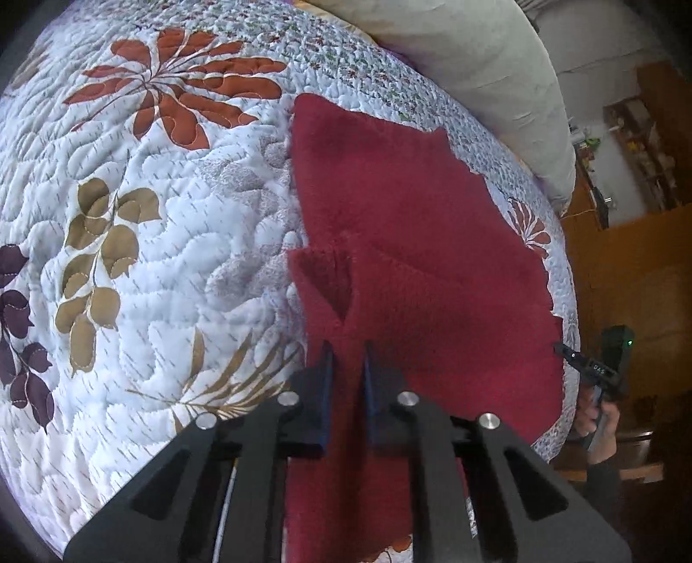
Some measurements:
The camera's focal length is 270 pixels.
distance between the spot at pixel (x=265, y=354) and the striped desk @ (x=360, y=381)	no striped desk in this image
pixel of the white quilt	(x=182, y=277)
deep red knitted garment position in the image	(x=415, y=225)
